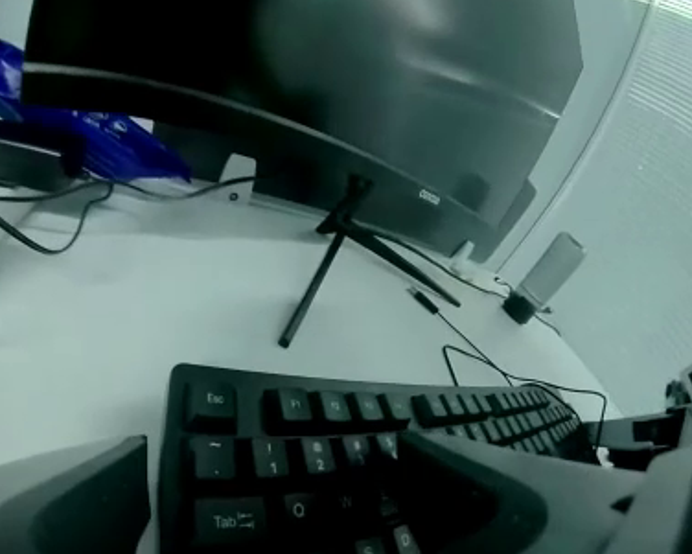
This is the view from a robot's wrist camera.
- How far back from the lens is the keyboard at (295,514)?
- 76 mm
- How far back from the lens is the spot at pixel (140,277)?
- 153 mm
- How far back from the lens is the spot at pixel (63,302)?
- 106 mm
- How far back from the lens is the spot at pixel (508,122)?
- 304 mm
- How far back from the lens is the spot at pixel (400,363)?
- 231 mm
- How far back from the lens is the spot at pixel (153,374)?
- 112 mm
